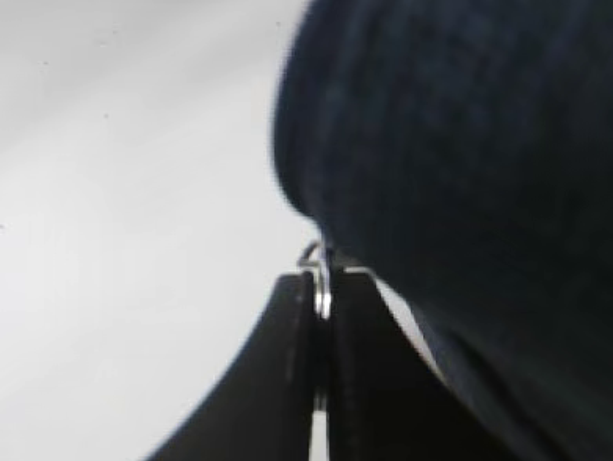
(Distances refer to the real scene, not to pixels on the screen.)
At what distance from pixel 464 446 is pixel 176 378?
0.522ft

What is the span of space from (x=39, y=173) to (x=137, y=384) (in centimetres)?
9.2

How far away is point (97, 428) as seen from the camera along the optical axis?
0.222m

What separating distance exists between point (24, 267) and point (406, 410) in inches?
7.88

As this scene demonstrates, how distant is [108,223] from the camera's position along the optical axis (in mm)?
257

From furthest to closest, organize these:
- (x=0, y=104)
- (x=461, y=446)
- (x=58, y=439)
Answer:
(x=0, y=104)
(x=58, y=439)
(x=461, y=446)

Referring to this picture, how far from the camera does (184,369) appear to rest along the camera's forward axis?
226 millimetres

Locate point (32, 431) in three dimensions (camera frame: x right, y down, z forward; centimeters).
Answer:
(-7.7, 5.6, 22.5)

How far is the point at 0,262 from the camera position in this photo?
0.844ft

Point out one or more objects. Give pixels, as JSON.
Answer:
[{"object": "thin metal ring", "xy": [320, 268]}]

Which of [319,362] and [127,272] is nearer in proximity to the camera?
[319,362]

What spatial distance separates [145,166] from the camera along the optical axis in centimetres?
26.7

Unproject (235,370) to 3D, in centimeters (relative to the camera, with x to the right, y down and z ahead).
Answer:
(-0.8, 1.6, 9.1)

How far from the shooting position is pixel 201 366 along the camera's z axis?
8.85 inches

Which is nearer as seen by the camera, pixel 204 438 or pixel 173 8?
pixel 204 438

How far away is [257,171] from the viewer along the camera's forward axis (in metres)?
0.257

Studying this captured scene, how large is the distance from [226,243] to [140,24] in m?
0.113

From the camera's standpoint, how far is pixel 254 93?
274 millimetres
